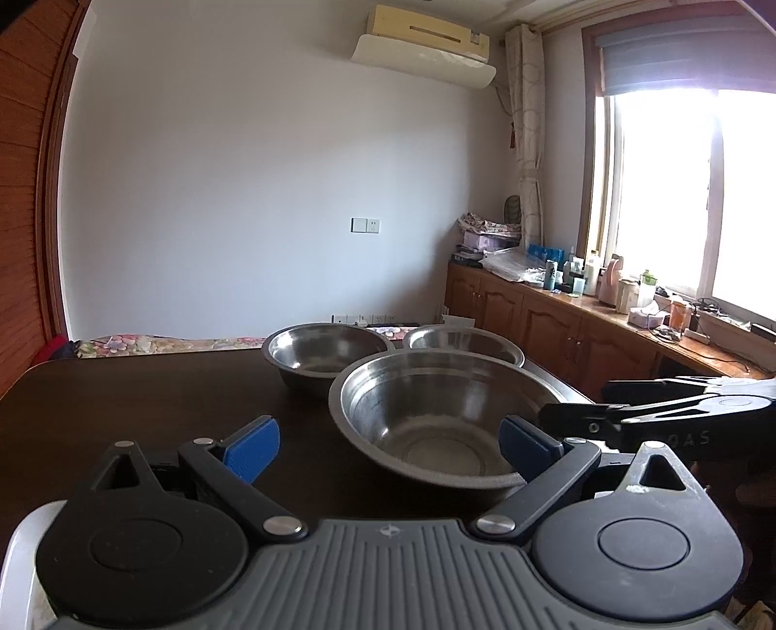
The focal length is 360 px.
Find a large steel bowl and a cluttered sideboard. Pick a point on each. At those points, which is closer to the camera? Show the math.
Large steel bowl: pixel (445, 338), depth ≈ 41.3 cm
Cluttered sideboard: pixel (580, 339), depth ≈ 129.5 cm
Depths: 41.3 < 129.5
Closer: large steel bowl
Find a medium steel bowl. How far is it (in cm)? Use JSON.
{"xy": [427, 414], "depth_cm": 29.8}
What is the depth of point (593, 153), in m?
1.471
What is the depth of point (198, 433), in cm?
25.3
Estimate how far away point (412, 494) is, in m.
0.228
